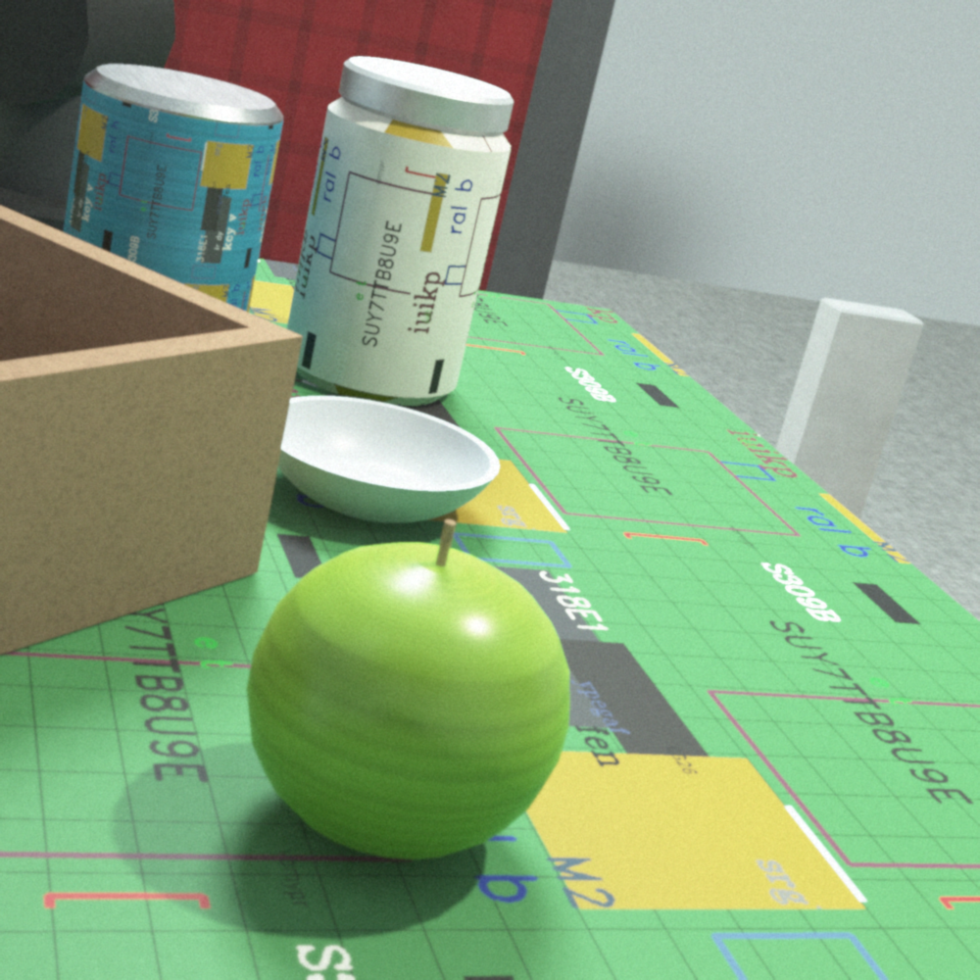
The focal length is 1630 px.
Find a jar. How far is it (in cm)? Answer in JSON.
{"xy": [398, 230], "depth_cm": 63.6}
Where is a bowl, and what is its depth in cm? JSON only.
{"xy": [381, 457], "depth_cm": 59.0}
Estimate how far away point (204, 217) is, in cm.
59.3
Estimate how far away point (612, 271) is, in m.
5.550
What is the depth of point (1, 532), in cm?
39.5
